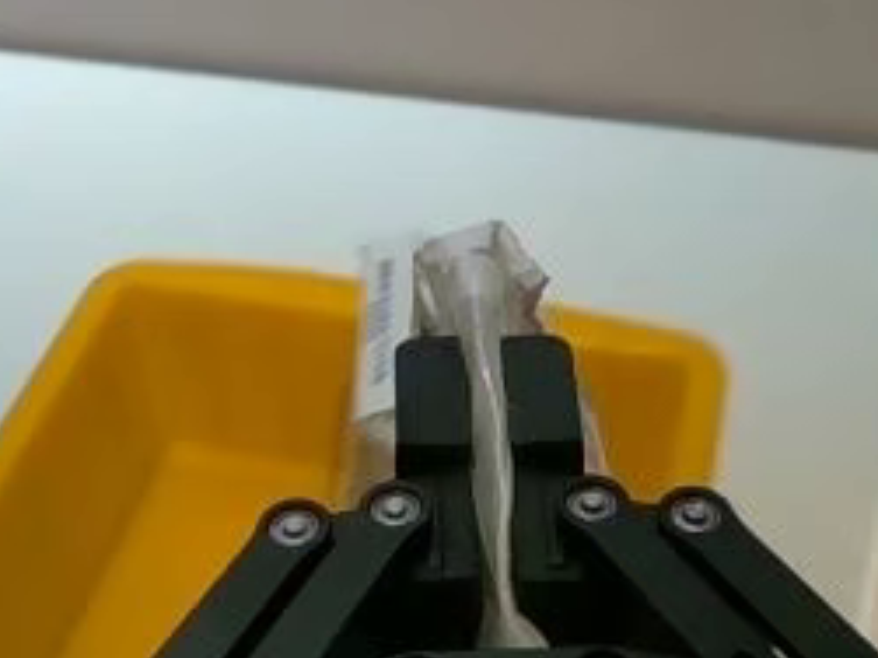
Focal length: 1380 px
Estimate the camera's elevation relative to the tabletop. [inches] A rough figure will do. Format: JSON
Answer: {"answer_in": 13}
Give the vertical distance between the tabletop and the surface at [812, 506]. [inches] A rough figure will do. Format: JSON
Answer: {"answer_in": 0}
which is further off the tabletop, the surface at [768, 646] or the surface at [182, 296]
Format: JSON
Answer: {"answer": "surface at [768, 646]"}
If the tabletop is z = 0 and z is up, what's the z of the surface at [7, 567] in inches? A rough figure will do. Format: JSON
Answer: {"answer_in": 2}
